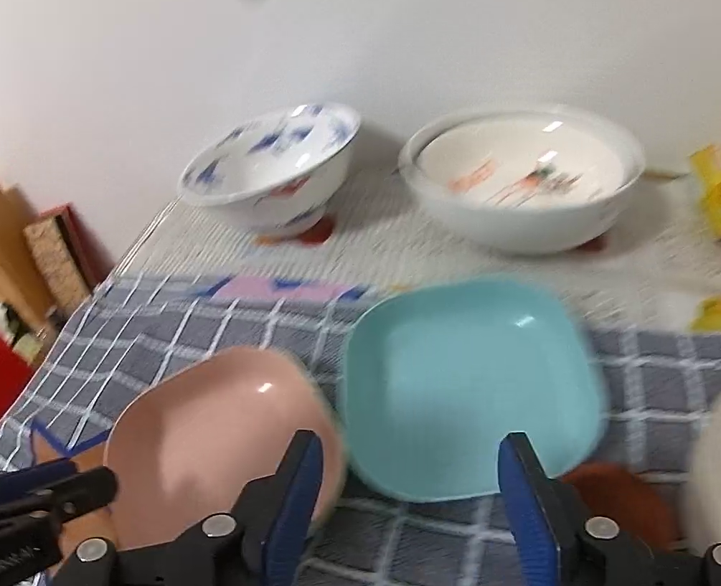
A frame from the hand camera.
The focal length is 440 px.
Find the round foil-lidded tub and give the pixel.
I'd need a view that shows the round foil-lidded tub, and this one doesn't.

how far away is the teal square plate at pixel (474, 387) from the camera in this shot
The teal square plate at pixel (474, 387) sits about 258 mm away.

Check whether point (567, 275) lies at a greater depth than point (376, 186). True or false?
false

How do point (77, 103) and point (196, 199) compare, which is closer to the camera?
Point (196, 199).

